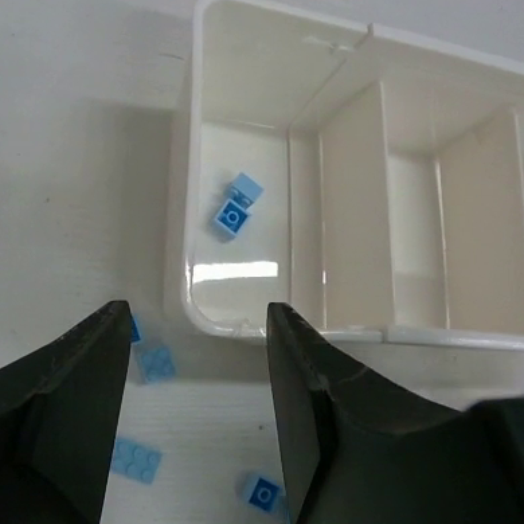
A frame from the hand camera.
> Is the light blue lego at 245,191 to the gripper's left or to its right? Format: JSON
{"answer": "right"}
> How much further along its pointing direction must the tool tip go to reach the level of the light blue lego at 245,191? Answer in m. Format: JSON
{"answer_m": 0.12}
